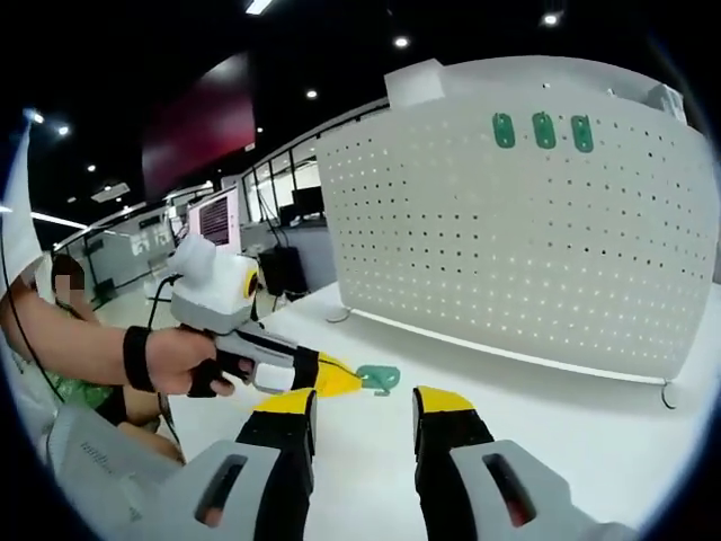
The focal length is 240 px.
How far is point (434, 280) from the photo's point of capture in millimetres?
357

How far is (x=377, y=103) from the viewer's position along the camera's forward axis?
9.946 ft

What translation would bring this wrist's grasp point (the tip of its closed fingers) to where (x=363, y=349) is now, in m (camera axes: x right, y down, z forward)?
(-0.013, 0.065, 0.265)

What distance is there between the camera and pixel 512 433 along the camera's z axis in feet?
0.613

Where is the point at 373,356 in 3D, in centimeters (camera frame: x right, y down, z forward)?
(1.5, 12.6, 37.3)

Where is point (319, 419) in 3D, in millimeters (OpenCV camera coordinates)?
(-57, 179, 261)

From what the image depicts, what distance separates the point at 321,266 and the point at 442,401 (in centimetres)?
232.8

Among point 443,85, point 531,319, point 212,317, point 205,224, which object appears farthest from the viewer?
point 443,85

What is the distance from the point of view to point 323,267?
234.9 cm

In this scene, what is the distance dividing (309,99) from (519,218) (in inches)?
169.05

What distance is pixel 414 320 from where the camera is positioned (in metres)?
0.413

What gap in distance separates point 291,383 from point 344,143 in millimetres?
379

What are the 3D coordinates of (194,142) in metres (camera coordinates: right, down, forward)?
(-0.502, -0.402, 0.482)

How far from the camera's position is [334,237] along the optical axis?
0.476 m

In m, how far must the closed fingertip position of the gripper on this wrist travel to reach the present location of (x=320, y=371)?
0.077

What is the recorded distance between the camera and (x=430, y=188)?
30.4 cm

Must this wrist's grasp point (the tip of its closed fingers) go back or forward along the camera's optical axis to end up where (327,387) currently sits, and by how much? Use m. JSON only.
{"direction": "forward", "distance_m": 0.057}

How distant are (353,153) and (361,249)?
0.175 m

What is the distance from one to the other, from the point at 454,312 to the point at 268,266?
8.477 ft

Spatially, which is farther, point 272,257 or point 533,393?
point 272,257

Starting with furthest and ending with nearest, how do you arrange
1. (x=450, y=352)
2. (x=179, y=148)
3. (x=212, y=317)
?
(x=179, y=148) → (x=450, y=352) → (x=212, y=317)

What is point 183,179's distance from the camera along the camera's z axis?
535mm

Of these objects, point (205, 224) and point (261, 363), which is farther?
point (205, 224)

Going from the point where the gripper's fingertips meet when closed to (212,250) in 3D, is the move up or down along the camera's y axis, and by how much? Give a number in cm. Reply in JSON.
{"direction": "up", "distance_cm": 7.7}

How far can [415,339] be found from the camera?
39.7 cm

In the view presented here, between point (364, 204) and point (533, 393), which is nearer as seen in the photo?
point (533, 393)

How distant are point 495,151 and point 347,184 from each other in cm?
25.7
